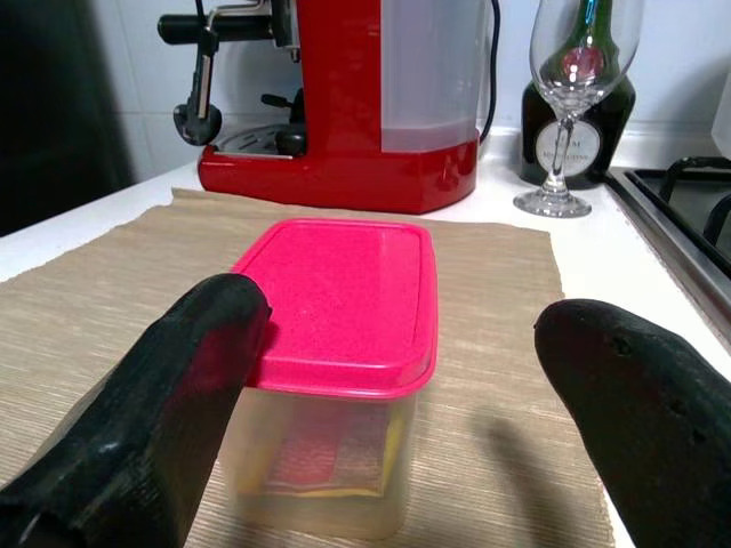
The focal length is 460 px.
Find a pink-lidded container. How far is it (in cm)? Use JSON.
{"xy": [315, 453], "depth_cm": 12.3}
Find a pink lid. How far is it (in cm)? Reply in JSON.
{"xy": [348, 285], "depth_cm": 13.7}
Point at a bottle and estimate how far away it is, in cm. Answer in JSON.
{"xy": [597, 130], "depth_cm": 42.4}
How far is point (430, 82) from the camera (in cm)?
36.3
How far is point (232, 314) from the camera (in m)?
0.086
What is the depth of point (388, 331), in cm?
11.8
